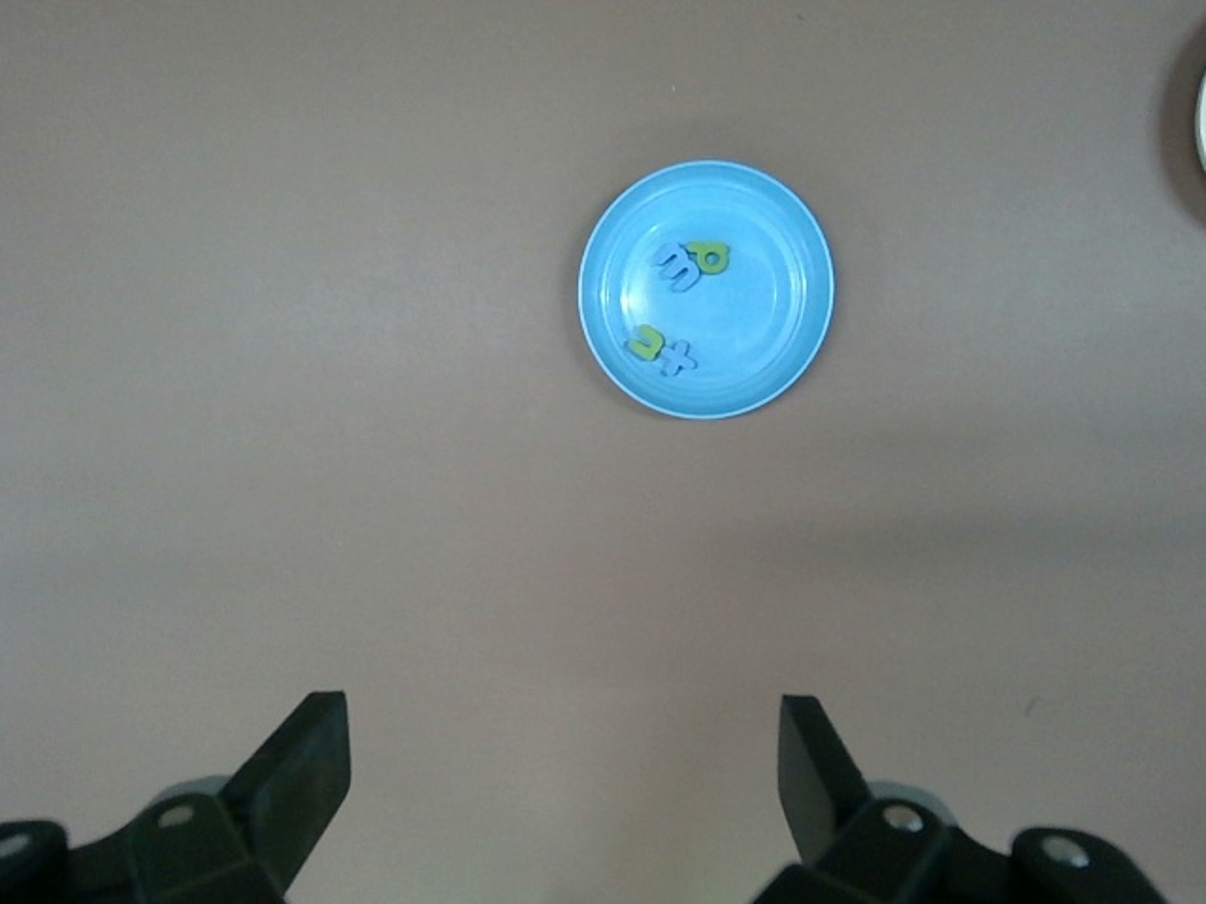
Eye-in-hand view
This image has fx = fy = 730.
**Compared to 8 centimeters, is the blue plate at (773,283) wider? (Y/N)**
Y

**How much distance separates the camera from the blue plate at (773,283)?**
That's 58.2 centimeters.

